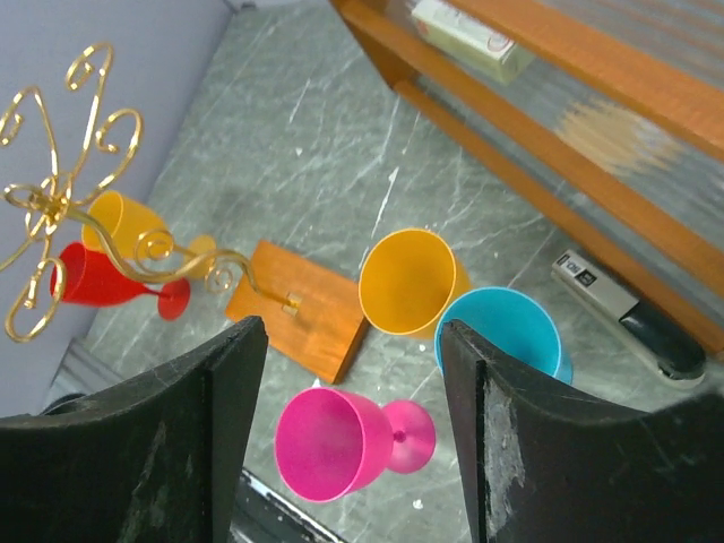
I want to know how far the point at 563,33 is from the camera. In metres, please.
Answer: 0.20 m
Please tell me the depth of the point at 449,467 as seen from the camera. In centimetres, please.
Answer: 45 cm
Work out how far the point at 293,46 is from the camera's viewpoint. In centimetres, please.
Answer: 76 cm
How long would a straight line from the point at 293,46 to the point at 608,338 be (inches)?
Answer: 26 in
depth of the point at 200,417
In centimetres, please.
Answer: 9 cm
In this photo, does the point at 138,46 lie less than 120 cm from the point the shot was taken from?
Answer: yes
